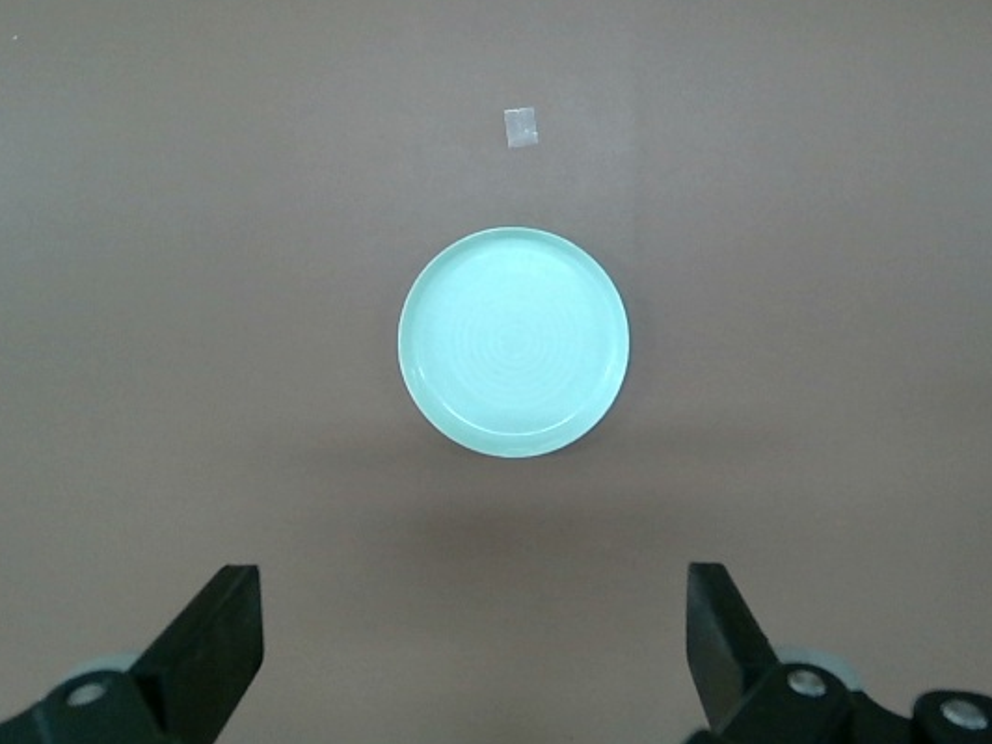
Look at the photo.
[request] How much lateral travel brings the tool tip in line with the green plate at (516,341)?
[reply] Right: 0.6 cm.
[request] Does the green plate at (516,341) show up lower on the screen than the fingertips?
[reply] No.
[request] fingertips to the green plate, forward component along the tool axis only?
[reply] 41.6 cm.
